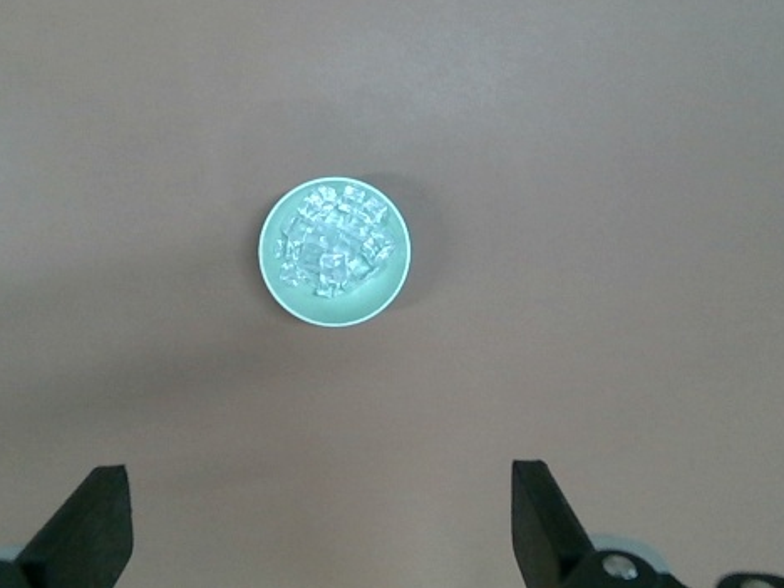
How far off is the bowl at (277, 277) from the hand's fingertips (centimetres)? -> 43.5 centimeters
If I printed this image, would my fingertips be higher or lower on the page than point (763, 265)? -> lower
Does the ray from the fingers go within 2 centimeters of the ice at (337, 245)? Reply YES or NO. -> YES
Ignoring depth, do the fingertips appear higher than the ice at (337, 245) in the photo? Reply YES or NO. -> NO
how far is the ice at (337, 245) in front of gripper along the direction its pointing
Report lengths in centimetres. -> 43.8 centimeters
